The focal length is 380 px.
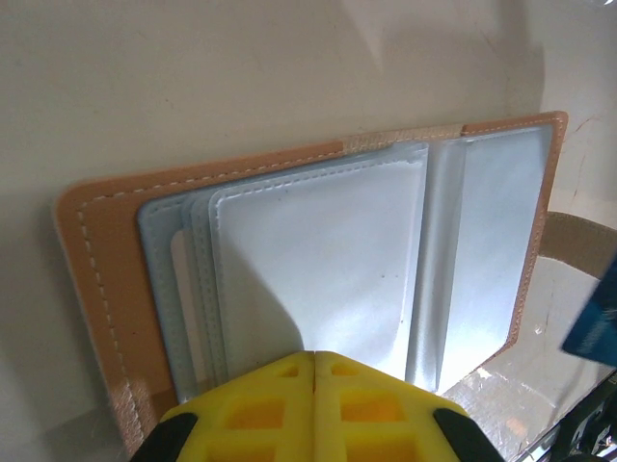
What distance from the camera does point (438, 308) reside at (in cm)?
12.3

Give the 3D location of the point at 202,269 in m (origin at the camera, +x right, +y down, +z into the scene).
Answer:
(-0.020, 0.007, 0.073)

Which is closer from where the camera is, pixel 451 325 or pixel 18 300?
pixel 18 300

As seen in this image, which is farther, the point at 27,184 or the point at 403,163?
the point at 403,163

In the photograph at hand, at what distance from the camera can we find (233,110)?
0.244ft

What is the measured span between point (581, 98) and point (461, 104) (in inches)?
3.09

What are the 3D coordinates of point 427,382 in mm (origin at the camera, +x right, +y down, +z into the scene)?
(42, 54, 134)

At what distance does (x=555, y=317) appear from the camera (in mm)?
216

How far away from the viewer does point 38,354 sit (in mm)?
68

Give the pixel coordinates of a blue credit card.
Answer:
[598, 322]

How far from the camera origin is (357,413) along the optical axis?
0.236 ft

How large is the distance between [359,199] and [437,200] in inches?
1.22

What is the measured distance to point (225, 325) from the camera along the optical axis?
0.079m

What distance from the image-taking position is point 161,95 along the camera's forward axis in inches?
2.61

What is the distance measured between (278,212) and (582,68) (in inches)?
5.64

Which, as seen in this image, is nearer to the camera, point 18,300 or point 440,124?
point 18,300

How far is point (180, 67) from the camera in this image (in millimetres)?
67

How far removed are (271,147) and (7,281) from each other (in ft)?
0.175
